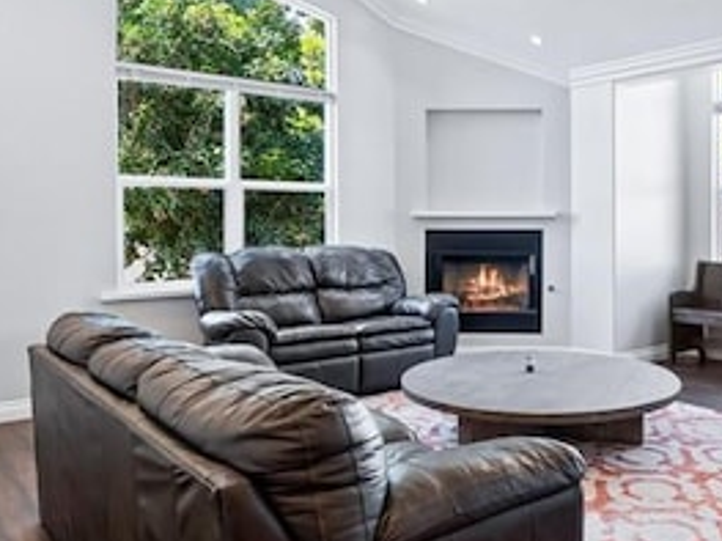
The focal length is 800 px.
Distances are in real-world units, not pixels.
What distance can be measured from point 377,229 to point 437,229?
21.8 inches

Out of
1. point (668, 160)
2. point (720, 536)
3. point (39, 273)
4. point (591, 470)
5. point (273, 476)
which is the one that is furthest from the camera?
point (668, 160)

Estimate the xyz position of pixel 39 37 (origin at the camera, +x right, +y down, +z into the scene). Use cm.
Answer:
(-197, -150, 552)

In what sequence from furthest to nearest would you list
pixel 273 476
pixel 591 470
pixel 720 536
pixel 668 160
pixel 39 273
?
pixel 668 160, pixel 39 273, pixel 591 470, pixel 720 536, pixel 273 476

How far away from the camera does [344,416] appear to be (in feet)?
5.79

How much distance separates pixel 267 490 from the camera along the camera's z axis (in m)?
1.69

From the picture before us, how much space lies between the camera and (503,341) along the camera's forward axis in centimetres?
697

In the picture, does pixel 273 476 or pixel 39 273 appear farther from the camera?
pixel 39 273

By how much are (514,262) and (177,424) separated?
17.5 ft

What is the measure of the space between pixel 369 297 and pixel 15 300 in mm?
2268

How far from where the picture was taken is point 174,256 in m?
6.24

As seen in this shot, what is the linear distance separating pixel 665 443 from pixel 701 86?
3.86 metres

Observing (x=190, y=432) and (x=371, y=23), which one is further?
(x=371, y=23)

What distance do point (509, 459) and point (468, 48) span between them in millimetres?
5524

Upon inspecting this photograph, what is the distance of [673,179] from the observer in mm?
6705

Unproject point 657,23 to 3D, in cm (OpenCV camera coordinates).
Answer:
(214, -178, 540)

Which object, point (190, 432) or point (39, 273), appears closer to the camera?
point (190, 432)

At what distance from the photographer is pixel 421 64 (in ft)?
23.2

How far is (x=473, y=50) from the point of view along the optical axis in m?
6.99

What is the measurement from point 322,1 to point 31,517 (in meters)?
4.46

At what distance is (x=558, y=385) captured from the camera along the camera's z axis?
12.9 ft

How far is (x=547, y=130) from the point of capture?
6.92 m

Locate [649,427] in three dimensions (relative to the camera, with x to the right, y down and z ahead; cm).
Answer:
(166, 90, 442)
